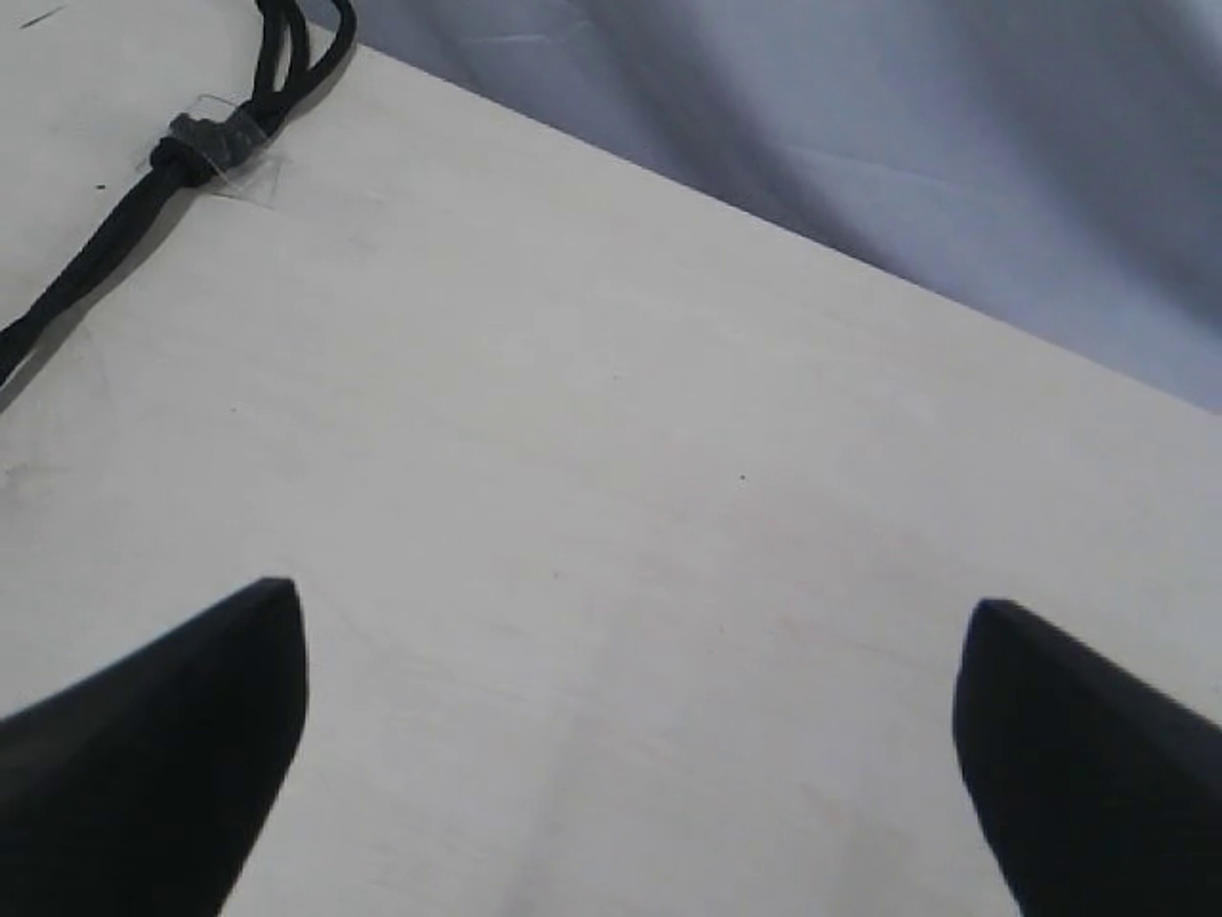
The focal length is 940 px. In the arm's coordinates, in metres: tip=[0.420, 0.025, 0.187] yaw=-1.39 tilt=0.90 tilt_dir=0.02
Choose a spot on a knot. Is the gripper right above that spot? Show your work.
Knot: at (210, 148)
Where the gripper would land: (464, 852)
Offset right in the image ≈ -0.131 m
Offset up in the image ≈ 0.269 m
Image right, in the arm's axes = (cos(yaw), sin(yaw)) = (cos(-1.39), sin(-1.39)) = (0.180, -0.984)
Image up, in the arm's axes = (-sin(yaw), cos(yaw)) = (0.984, 0.180)
Move = offset right * image right + offset up * image up = -0.131 * (0.180, -0.984) + 0.269 * (0.984, 0.180) = (0.241, 0.177) m
Goal = tip + move = (0.420, 0.025) + (0.241, 0.177) = (0.661, 0.202) m
Length of the move = sqrt(0.241^2 + 0.177^2) = 0.299 m
Lined up (within 0.02 m)? 0.299 >= 0.02, so no
